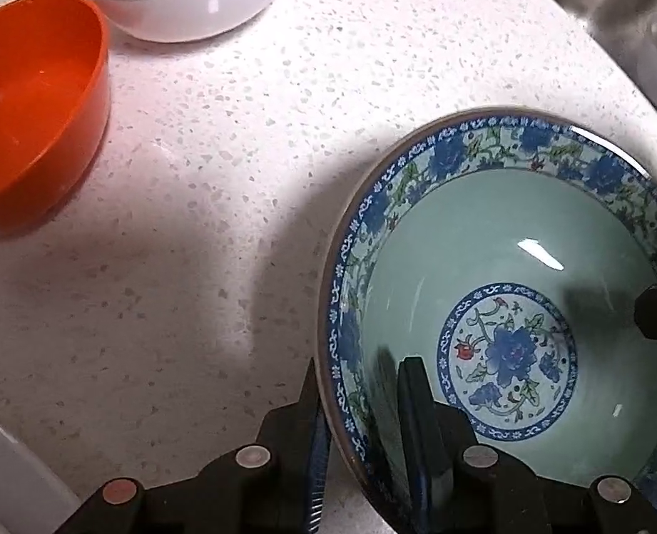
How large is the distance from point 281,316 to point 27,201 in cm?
9.6

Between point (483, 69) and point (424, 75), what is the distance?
34 millimetres

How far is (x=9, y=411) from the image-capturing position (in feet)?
0.39

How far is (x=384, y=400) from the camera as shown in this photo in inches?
4.48

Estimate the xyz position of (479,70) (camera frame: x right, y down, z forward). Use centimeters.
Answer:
(7.2, -9.7, 19.0)

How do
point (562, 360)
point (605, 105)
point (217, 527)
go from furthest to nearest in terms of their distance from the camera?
point (605, 105) > point (562, 360) > point (217, 527)

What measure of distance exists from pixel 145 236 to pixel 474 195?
0.373 feet

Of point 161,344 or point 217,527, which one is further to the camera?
point 161,344

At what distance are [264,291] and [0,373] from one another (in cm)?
10.6

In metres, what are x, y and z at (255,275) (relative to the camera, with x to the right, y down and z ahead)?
(-0.025, 0.003, 0.146)

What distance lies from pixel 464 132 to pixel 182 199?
100mm

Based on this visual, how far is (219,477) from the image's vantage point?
7.1 cm

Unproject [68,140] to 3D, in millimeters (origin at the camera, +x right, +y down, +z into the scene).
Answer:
(-85, -40, 119)

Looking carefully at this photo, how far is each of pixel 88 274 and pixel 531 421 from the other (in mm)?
159

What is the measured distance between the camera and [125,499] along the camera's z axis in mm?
64

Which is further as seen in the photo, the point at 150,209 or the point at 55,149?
the point at 150,209

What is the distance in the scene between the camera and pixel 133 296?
139 mm

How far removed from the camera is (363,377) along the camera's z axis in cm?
11.0

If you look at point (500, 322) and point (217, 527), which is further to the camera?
point (500, 322)

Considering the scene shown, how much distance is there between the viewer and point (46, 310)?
13.3 cm

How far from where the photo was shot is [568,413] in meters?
0.12

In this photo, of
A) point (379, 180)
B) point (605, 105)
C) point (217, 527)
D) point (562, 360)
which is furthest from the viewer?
point (605, 105)

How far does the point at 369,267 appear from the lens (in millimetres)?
123
